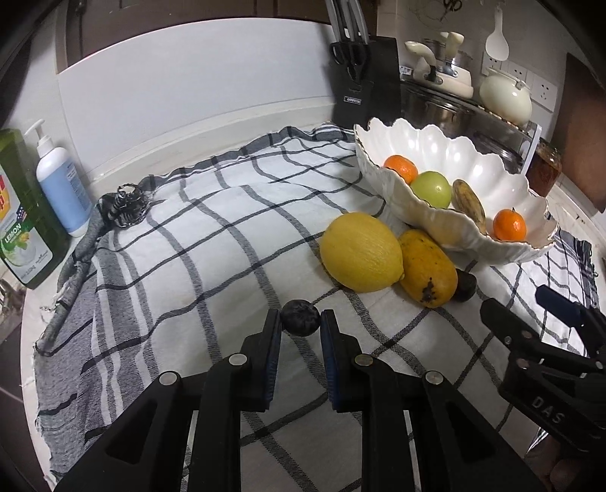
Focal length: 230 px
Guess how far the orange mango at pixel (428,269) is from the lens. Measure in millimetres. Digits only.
149
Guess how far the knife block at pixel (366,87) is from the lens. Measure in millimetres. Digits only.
357
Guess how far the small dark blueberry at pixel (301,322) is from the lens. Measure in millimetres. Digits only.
116
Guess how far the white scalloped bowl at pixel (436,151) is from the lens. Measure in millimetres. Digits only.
304
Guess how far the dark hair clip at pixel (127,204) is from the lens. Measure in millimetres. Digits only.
228
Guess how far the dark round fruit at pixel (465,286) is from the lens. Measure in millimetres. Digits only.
155
